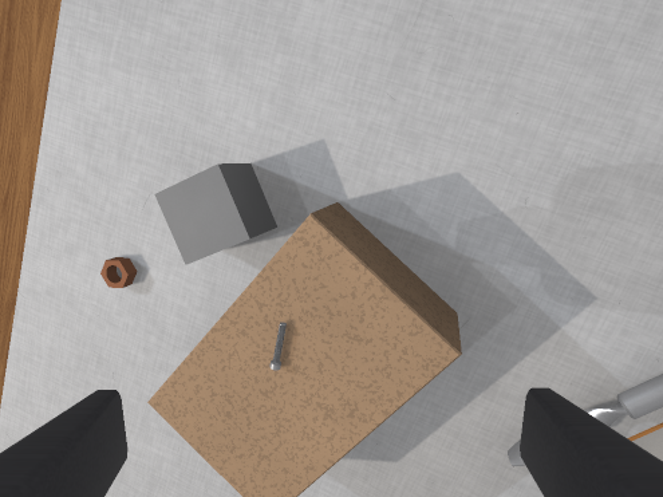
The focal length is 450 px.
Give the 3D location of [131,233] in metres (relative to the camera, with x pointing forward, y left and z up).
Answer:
(0.255, 0.115, 0.008)

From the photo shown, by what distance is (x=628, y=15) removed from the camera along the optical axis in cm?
18.0

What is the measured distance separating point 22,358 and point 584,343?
334 mm

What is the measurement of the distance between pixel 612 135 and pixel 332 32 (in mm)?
131

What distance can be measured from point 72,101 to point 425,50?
193mm

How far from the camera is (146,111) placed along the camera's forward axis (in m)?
0.238

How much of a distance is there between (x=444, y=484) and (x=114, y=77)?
0.281 meters

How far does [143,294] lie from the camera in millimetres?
261

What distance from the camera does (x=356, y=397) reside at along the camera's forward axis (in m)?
0.186

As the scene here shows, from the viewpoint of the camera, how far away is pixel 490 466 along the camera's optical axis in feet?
0.758

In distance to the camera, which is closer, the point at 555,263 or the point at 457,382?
the point at 555,263

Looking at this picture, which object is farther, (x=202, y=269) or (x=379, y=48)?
(x=202, y=269)

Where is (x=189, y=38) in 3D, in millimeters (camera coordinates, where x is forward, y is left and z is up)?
(225, 72, 107)

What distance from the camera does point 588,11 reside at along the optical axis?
0.600 ft

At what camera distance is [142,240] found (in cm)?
25.4

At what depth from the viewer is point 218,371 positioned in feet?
0.655
